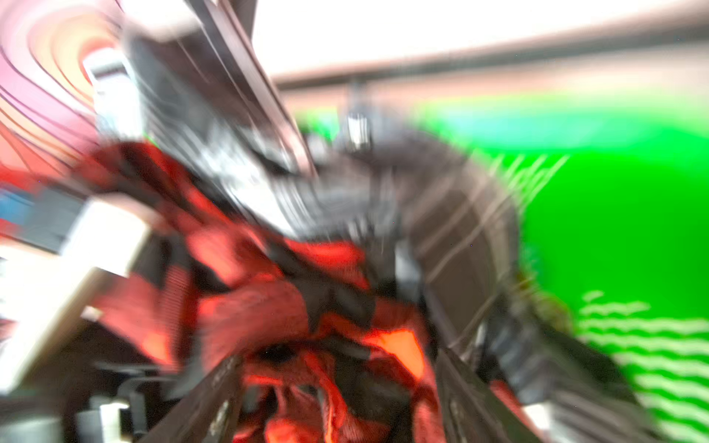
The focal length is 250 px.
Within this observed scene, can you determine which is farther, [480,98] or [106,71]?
[106,71]

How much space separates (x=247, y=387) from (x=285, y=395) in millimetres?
19

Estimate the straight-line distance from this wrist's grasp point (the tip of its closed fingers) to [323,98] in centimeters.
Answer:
22.7

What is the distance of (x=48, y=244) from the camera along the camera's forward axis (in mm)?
112

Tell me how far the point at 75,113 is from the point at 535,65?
697 millimetres

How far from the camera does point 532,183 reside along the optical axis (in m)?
0.169

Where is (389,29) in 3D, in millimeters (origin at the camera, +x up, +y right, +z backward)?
(163, 43, -226)

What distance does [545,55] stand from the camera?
17.0 cm

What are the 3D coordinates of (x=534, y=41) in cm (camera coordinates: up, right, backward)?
(12.0, 13.8, -17.7)

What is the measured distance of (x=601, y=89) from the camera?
159mm

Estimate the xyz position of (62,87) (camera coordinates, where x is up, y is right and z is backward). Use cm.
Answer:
(22.2, -49.8, -44.0)

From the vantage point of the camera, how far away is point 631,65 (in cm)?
15.4

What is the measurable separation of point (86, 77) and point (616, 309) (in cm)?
78.0

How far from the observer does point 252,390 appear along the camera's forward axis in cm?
8.2

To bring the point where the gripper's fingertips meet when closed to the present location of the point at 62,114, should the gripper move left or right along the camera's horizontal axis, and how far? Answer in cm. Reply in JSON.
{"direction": "left", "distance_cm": 50.7}

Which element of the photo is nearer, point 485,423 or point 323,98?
point 485,423

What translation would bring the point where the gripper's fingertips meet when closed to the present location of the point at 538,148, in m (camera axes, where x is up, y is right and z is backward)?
(0.097, 0.129, -0.075)

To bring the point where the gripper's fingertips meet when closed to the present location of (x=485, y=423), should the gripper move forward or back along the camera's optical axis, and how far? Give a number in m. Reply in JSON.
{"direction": "back", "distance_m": 0.031}

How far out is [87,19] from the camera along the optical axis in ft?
1.495

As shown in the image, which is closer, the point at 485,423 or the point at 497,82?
the point at 485,423

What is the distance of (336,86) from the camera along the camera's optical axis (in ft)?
0.793

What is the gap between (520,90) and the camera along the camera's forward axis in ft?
0.583

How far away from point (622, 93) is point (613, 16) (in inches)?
1.95

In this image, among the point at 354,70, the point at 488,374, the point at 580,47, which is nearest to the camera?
the point at 488,374

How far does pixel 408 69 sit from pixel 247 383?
23.4 centimetres

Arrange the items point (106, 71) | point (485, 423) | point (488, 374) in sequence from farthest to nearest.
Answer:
point (106, 71), point (488, 374), point (485, 423)
